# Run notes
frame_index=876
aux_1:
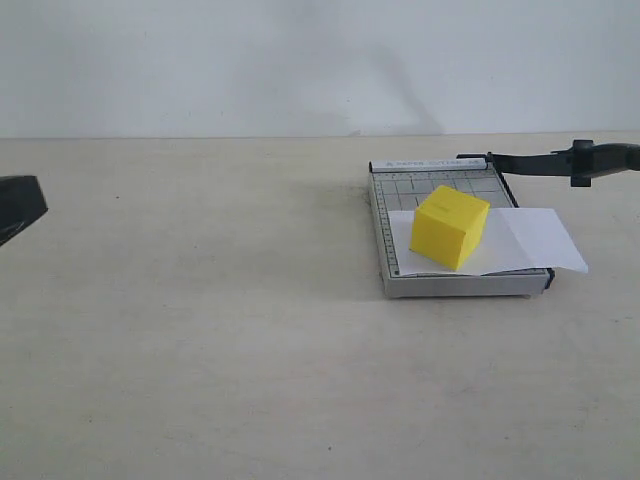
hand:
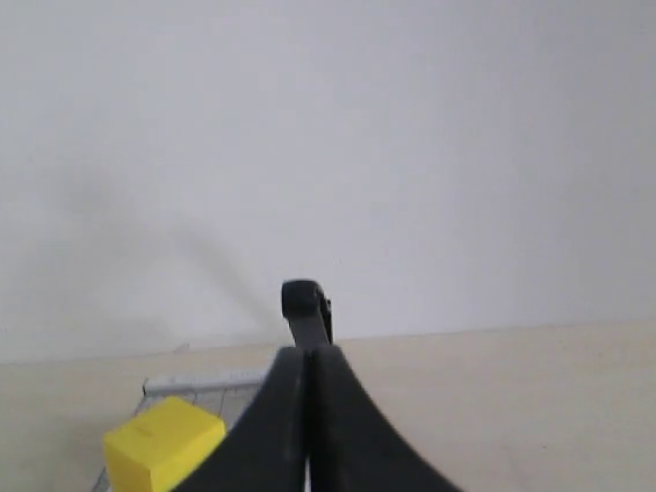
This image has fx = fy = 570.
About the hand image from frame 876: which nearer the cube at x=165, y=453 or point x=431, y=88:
the cube at x=165, y=453
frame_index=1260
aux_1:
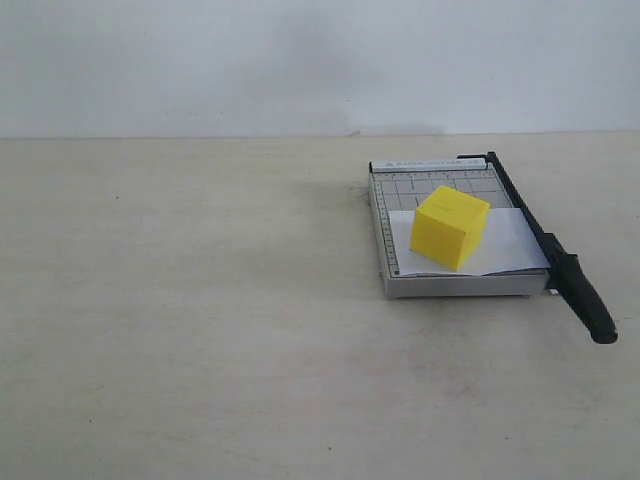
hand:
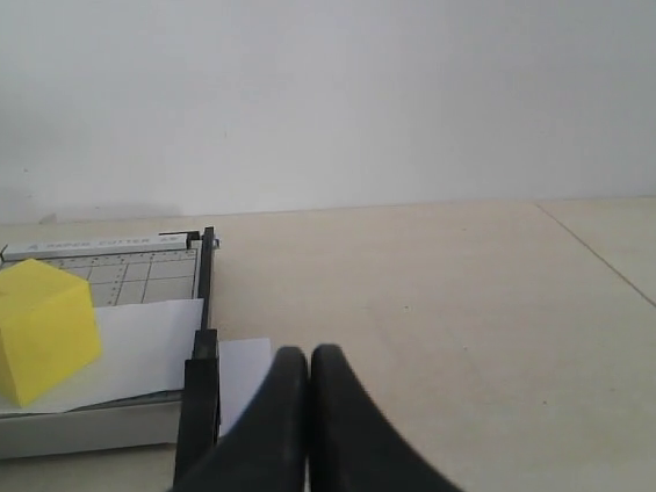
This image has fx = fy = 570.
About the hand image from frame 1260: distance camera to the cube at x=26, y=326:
341 mm
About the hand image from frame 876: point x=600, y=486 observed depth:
450 mm
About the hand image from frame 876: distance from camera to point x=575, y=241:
661 mm
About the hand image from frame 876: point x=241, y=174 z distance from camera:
649 mm
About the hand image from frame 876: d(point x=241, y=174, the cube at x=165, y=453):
348 mm
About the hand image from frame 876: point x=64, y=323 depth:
722 mm
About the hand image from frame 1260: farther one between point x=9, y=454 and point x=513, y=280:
point x=513, y=280
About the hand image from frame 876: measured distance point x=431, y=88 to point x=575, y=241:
239 mm
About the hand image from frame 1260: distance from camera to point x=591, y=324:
505 mm
